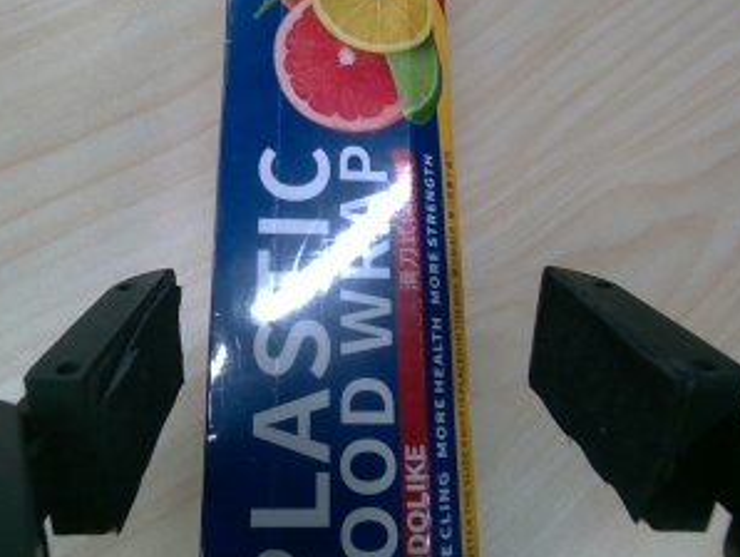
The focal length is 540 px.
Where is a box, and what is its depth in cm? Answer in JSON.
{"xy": [338, 476], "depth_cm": 9.4}
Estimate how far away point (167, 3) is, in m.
0.169
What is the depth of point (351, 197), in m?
0.106
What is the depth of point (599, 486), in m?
0.157
